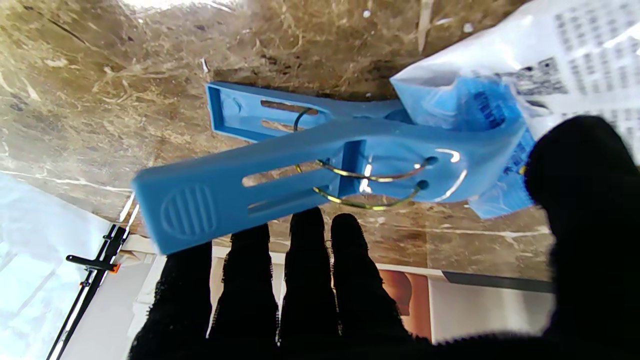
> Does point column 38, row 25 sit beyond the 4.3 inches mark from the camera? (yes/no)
Yes
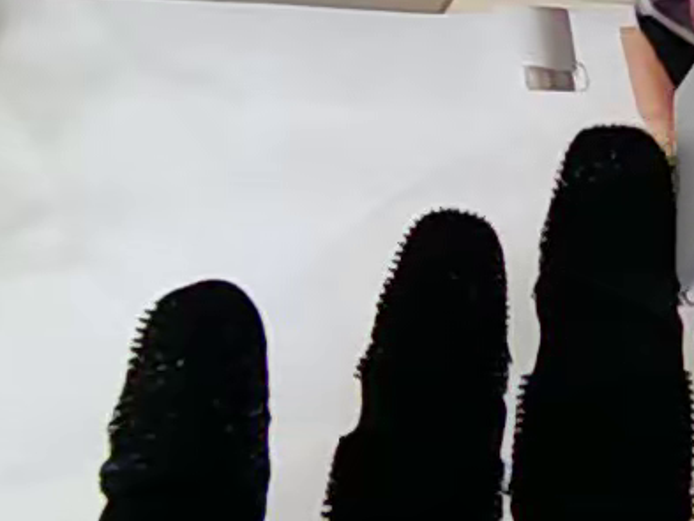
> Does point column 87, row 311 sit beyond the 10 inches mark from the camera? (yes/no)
Yes
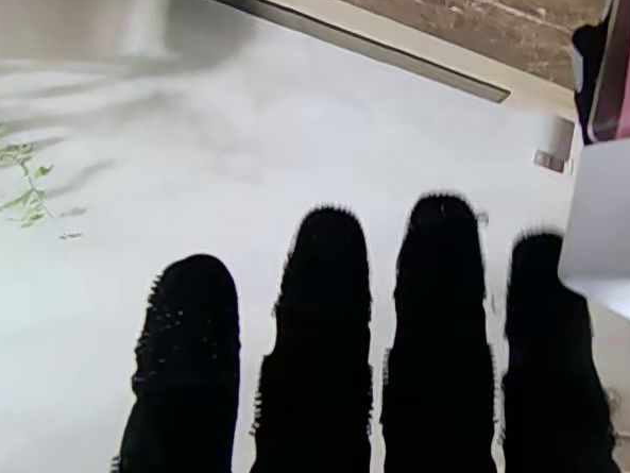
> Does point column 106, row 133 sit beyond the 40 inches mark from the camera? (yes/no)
No
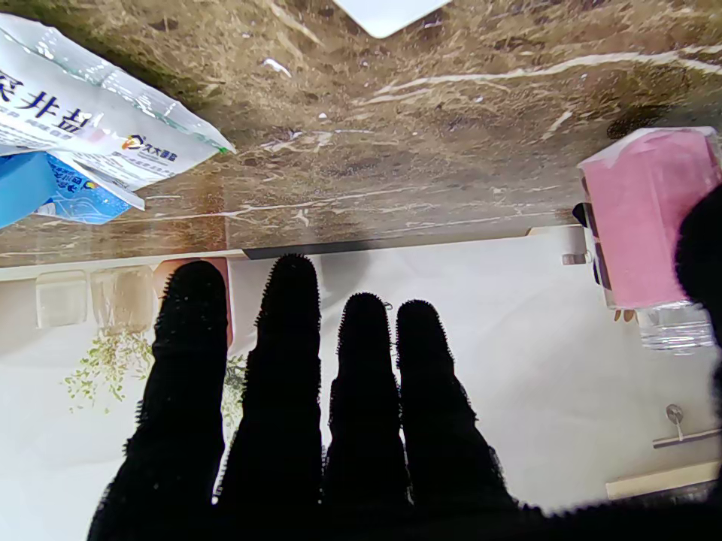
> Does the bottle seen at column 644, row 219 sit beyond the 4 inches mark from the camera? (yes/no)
Yes
